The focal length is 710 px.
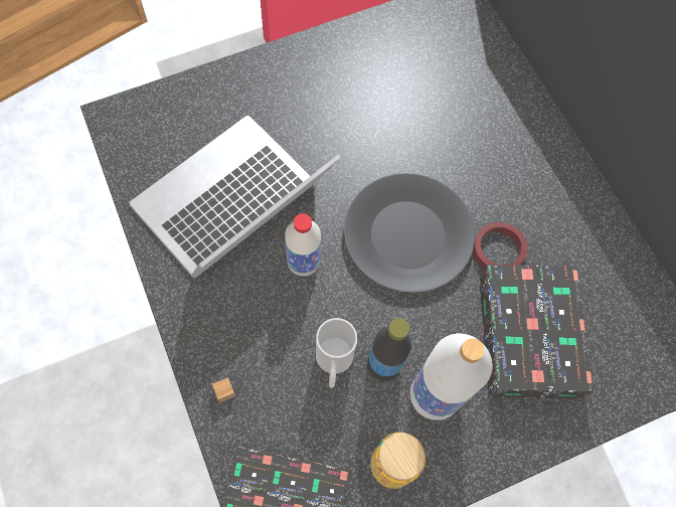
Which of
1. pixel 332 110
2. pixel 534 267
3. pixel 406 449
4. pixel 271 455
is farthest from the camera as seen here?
pixel 332 110

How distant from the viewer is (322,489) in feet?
3.803

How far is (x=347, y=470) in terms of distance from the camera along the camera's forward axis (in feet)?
3.846

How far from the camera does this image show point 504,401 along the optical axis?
4.093ft

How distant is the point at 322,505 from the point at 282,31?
161.4 cm

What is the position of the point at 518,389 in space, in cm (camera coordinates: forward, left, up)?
(119.4, -30.0, -22.6)

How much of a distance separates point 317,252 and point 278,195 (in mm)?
180

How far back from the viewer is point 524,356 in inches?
47.87

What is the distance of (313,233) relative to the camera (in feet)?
3.938

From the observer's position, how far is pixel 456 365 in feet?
3.242

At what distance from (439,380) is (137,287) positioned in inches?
49.34

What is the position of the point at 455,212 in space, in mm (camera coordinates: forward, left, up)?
(1367, -223, 78)

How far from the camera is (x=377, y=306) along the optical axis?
130.5cm

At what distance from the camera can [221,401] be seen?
122.7 centimetres

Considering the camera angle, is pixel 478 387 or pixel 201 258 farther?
pixel 201 258

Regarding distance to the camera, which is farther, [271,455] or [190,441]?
[190,441]

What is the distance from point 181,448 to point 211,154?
2.861 ft
